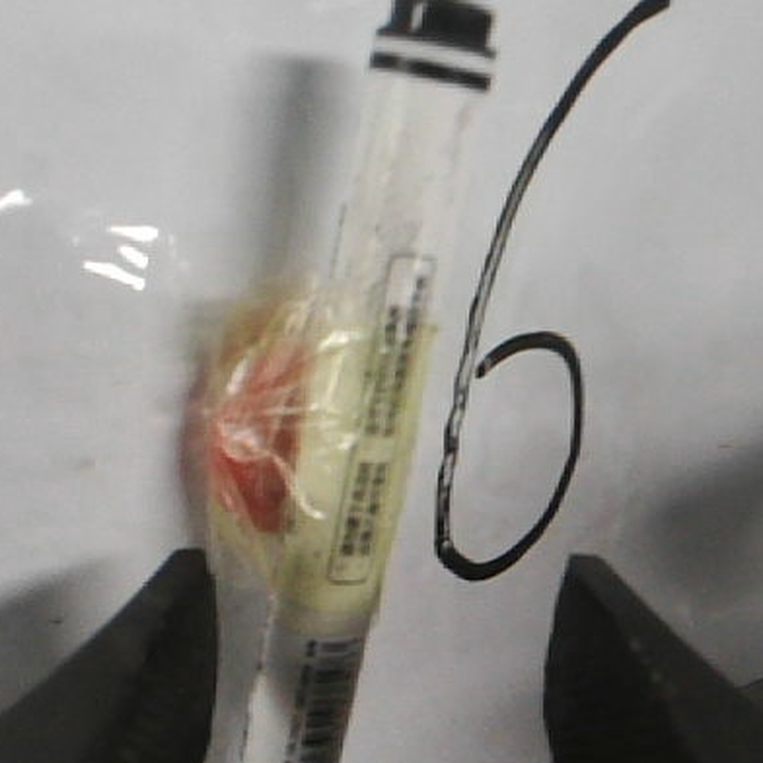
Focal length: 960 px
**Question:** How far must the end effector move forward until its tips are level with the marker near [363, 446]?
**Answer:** 1.0 cm forward.

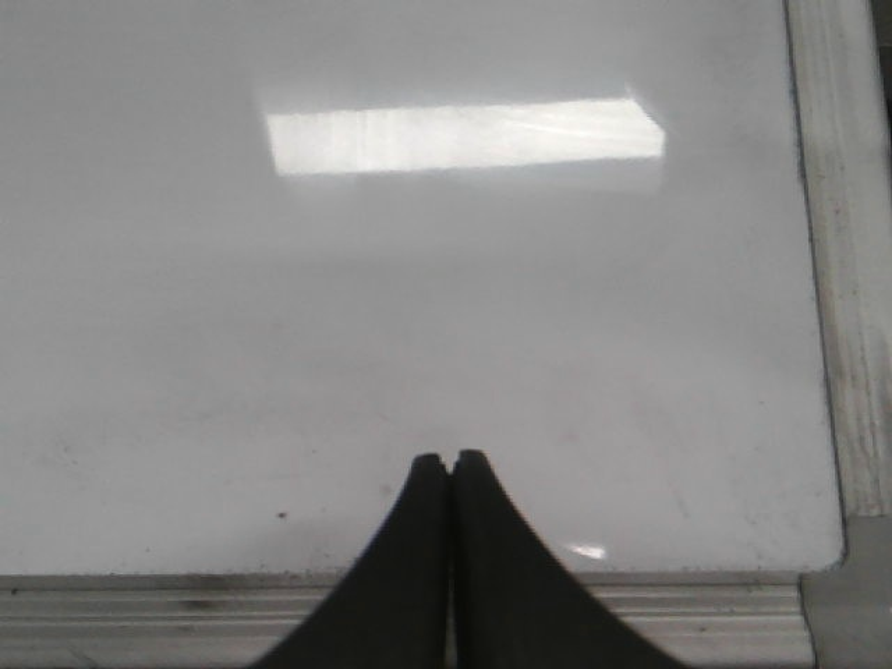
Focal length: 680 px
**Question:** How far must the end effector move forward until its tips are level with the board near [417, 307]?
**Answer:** 5.2 cm forward.

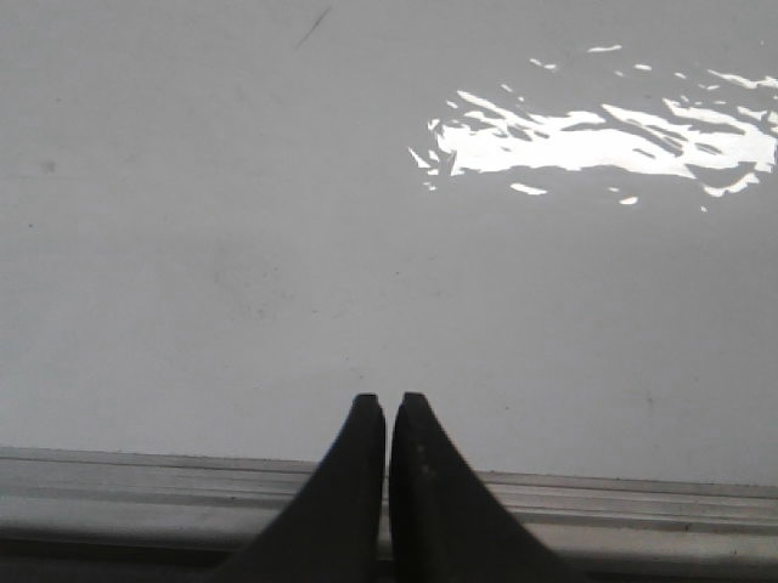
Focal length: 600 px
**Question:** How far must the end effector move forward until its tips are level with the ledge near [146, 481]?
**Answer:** 2.6 cm forward.

